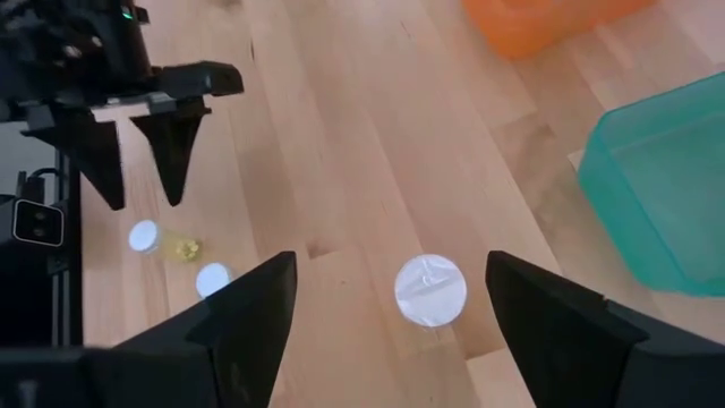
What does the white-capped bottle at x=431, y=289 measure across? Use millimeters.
45 millimeters

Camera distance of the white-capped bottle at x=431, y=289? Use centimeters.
23.4 centimeters

